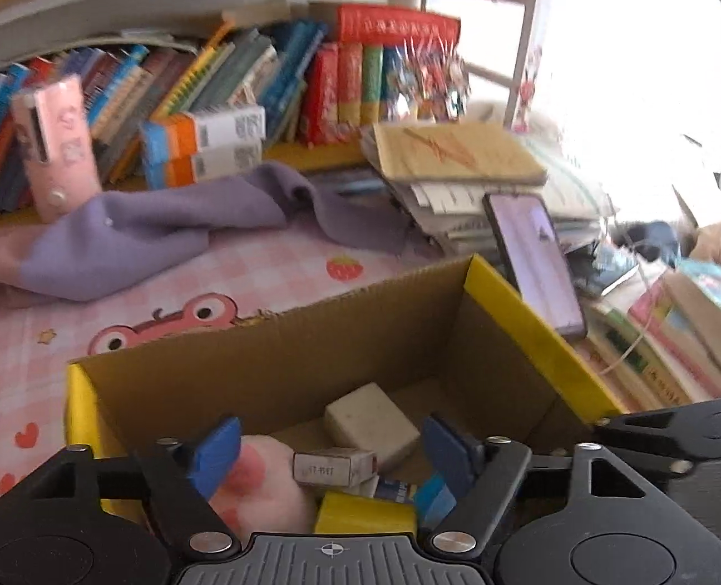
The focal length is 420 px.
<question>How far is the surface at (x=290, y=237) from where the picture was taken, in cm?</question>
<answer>Roughly 46.1 centimetres.</answer>
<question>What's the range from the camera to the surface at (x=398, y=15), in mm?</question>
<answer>Roughly 523 millimetres.</answer>
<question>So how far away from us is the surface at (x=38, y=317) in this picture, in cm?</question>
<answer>Roughly 32.6 centimetres.</answer>
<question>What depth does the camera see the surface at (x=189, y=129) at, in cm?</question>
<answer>Roughly 41.5 centimetres.</answer>
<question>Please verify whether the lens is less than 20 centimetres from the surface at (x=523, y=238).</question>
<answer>No.</answer>
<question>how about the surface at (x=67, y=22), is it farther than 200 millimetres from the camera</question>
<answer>Yes.</answer>
